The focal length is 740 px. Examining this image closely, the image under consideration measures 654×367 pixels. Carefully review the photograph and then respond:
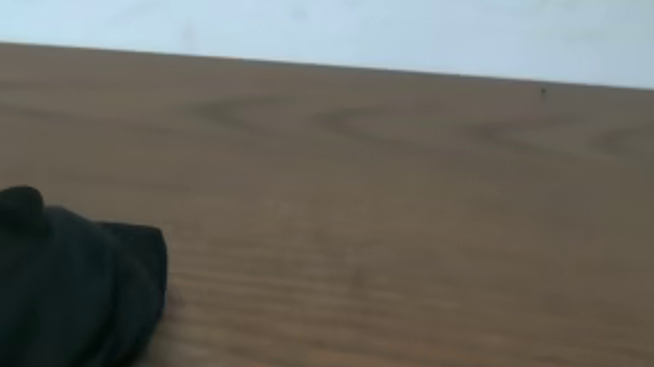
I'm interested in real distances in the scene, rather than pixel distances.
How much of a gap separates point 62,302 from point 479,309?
22.1 cm

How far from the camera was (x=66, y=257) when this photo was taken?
0.774 feet

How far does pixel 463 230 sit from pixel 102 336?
9.77 inches

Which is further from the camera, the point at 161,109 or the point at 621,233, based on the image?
the point at 161,109

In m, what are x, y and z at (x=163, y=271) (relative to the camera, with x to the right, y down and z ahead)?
(-0.067, 0.036, 0.295)

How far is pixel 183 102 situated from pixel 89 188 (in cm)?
12.8

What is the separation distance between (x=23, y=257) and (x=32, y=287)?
0.035 feet

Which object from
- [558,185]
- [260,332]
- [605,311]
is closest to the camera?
[260,332]

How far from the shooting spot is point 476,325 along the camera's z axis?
36.8 cm

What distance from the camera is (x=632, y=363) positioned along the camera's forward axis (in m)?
0.36

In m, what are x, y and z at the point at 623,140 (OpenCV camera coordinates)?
(0.215, -0.032, 0.561)

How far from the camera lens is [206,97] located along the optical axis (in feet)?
1.78

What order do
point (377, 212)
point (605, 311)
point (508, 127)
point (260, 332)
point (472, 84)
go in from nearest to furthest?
point (260, 332)
point (605, 311)
point (377, 212)
point (508, 127)
point (472, 84)

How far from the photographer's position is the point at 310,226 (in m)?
0.42

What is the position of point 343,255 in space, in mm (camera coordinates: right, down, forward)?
(8, 39, 402)

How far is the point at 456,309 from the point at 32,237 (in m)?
0.22

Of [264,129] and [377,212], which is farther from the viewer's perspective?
[264,129]

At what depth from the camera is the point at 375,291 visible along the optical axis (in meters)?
0.38

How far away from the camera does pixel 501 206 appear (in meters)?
0.46

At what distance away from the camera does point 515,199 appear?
1.547 feet

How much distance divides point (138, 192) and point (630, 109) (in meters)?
0.40

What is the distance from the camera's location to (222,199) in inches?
16.99

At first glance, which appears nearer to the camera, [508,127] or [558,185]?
[558,185]
